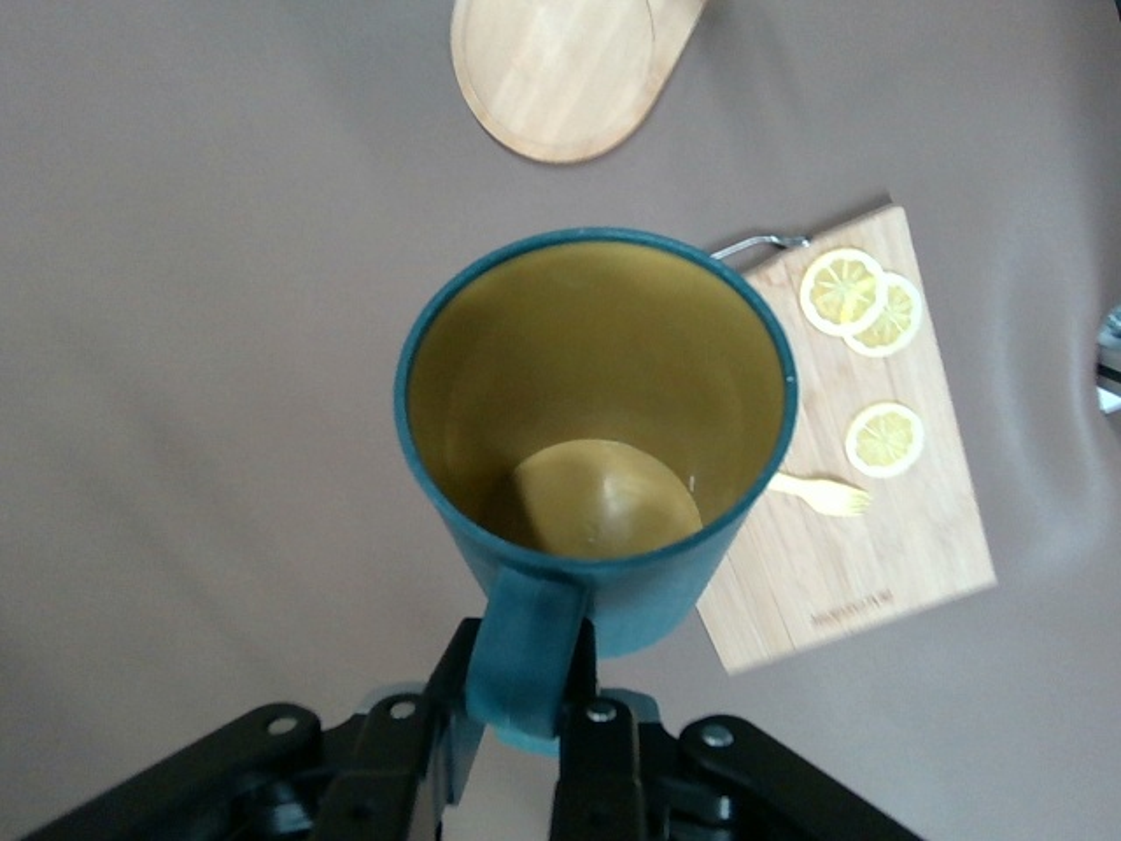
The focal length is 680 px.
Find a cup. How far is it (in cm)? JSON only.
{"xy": [598, 386], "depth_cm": 19.9}
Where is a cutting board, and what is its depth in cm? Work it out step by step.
Pixel: (563, 77)
Opposite edges: (458, 81), (664, 81)
Size in the image = 664 - 458 = 206 px
Physical size ≈ 13.2 cm
Depth = focal length * physical size / size in the image = 680 * 13.2 / 206 = 43.6 cm
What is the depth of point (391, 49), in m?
0.434
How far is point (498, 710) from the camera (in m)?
0.124
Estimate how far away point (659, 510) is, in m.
0.211
